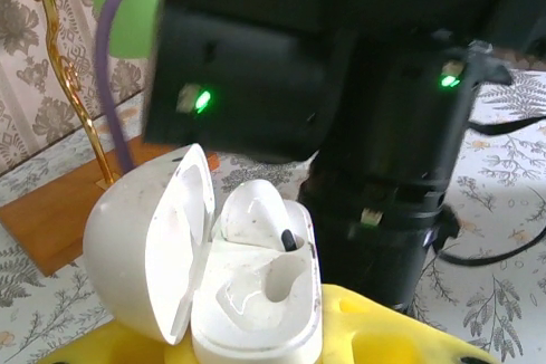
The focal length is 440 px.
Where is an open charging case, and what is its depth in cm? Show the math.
Position in the image: (252, 325)
Endpoints: (91, 282), (319, 282)
Apparent size = 319 - 91 = 228 px
Real size ~ 3.6 cm
Depth = focal length * real size / apparent size = 440 * 3.6 / 228 = 6.9 cm
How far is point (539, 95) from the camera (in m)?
0.550
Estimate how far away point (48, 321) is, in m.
0.345
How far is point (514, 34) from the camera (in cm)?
12.3
